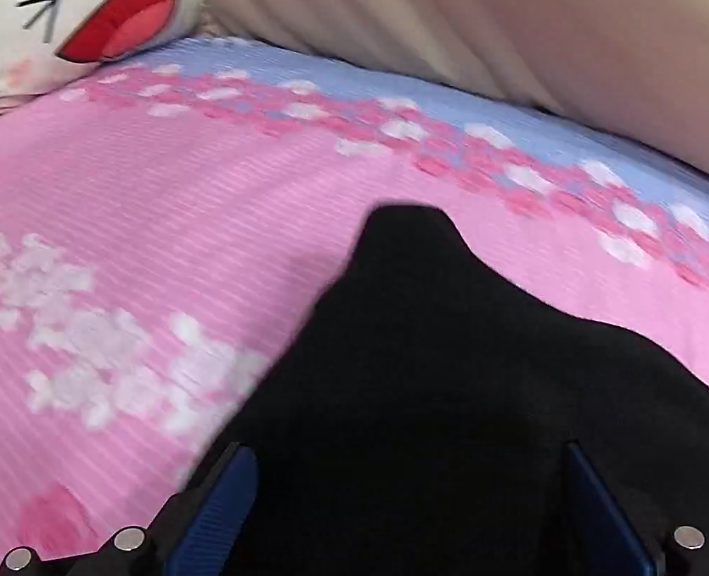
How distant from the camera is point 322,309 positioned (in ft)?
0.493

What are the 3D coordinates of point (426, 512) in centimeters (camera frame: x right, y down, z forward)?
(1.8, 5.8, 10.3)

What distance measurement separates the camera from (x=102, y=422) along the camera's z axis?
0.137m

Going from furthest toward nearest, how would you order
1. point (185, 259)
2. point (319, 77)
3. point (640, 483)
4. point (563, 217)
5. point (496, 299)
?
point (319, 77) → point (563, 217) → point (185, 259) → point (496, 299) → point (640, 483)

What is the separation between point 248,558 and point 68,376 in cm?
10.9

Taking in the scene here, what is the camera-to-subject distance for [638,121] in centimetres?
32.7

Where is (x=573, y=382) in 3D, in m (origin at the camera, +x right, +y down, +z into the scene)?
(0.071, 0.030, 0.127)

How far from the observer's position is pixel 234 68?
45.8cm

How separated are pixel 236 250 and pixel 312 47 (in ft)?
1.277

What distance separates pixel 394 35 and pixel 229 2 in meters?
0.255

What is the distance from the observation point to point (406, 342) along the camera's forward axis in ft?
0.450

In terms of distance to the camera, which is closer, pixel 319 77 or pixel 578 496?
pixel 578 496

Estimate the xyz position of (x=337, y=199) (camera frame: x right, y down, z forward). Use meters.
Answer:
(-0.011, -0.052, 0.252)

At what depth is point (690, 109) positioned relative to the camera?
0.895 feet

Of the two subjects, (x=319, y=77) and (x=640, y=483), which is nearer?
(x=640, y=483)

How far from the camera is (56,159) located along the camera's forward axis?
29.0 centimetres

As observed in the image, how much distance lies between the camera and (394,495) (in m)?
0.107

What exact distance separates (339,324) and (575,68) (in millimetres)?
342

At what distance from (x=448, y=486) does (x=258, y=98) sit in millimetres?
377

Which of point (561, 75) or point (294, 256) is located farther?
point (561, 75)

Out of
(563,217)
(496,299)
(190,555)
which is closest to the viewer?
(190,555)

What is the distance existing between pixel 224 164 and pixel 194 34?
0.445 metres

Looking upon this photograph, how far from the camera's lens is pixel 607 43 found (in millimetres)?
277
